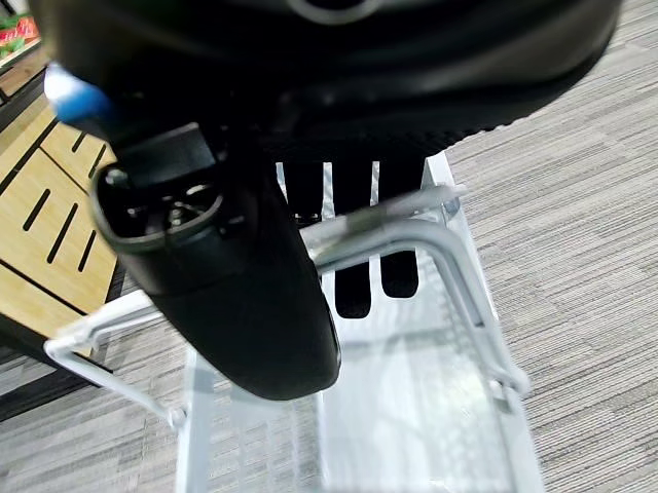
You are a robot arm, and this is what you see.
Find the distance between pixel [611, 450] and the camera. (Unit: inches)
Around 20.0 inches.
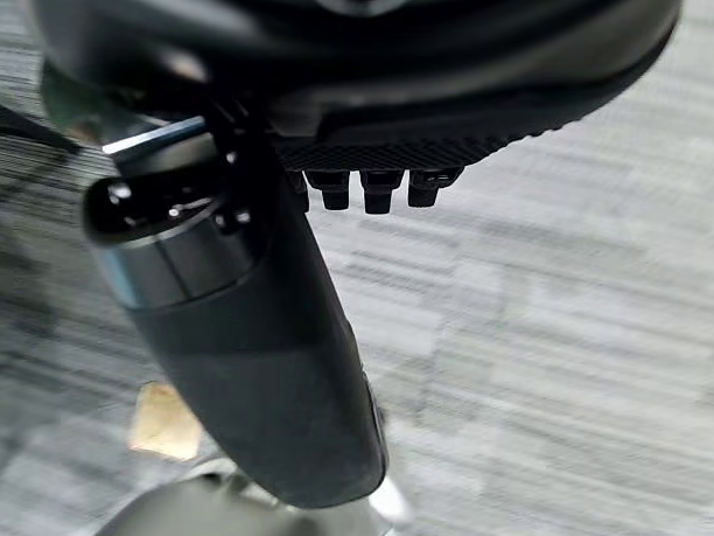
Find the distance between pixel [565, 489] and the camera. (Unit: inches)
Around 22.1 inches.
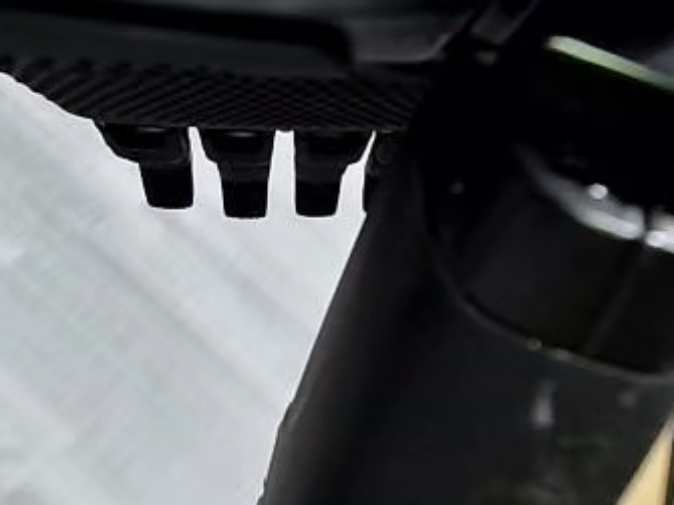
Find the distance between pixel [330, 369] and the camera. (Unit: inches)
Around 2.7 inches.
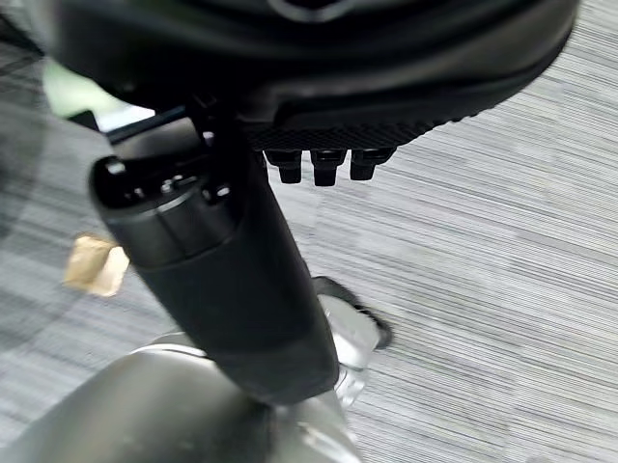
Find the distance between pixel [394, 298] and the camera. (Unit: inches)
Around 24.6 inches.
